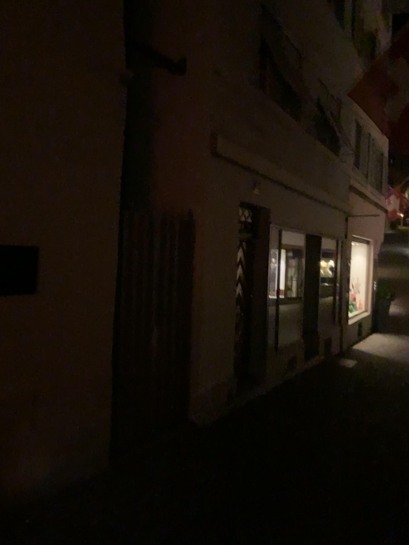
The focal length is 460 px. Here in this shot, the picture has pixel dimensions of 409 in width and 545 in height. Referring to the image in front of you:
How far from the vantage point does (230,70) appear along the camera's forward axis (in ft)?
15.4

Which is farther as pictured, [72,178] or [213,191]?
[213,191]

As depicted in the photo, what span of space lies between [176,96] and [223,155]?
78cm

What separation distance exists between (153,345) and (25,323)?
149 centimetres

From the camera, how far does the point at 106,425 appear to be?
355 centimetres

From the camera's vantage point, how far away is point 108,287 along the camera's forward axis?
11.5 feet

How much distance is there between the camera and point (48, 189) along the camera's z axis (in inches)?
116

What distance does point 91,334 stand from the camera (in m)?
3.38

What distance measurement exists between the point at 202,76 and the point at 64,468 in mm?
3782

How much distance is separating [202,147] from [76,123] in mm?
1779

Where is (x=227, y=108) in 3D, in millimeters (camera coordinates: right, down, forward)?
(251, -1636, 4711)

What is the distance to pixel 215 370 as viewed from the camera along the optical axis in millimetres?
4930

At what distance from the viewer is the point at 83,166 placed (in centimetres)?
319

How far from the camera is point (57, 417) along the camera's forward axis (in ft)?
10.3

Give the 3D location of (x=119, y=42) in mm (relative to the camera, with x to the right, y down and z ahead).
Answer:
(-633, -1680, 3414)

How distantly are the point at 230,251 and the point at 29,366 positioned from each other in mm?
2614

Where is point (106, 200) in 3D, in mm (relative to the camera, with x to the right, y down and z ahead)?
(-731, -500, 3426)

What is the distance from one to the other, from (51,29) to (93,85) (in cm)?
45

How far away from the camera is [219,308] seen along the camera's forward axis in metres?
4.93
